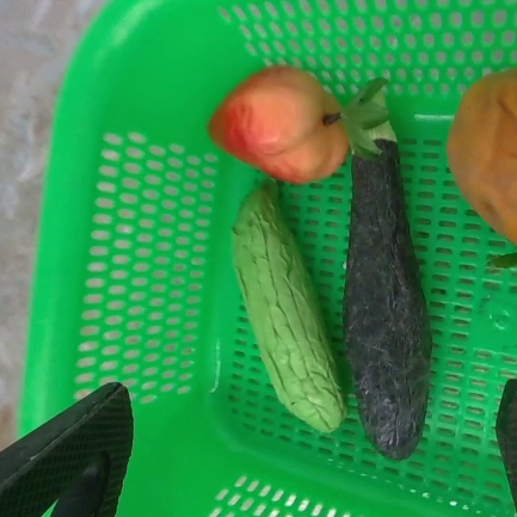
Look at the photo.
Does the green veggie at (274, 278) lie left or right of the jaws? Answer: Left.
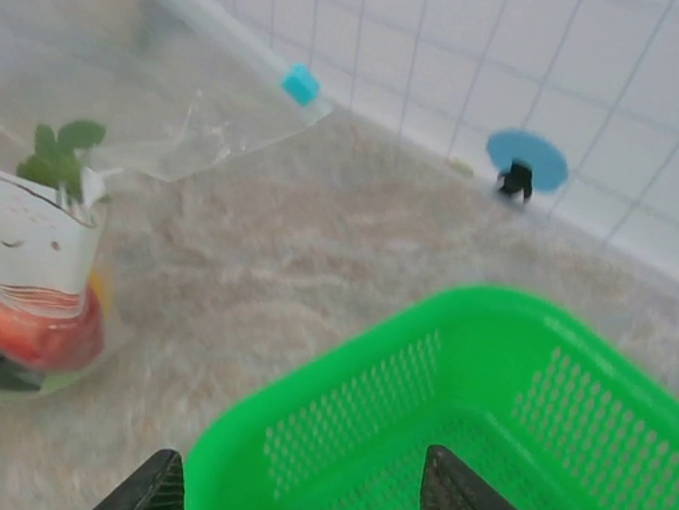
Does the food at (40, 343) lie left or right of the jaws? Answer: Left.
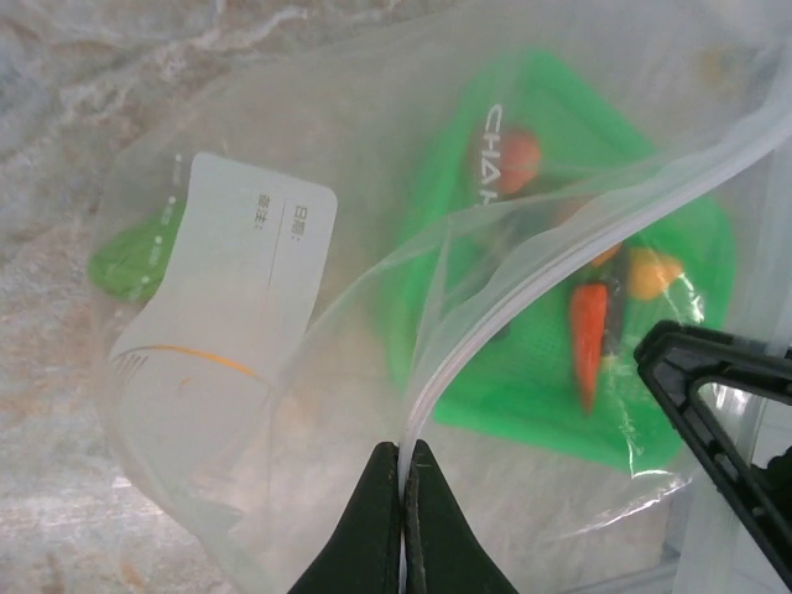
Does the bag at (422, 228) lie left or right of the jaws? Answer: Right.
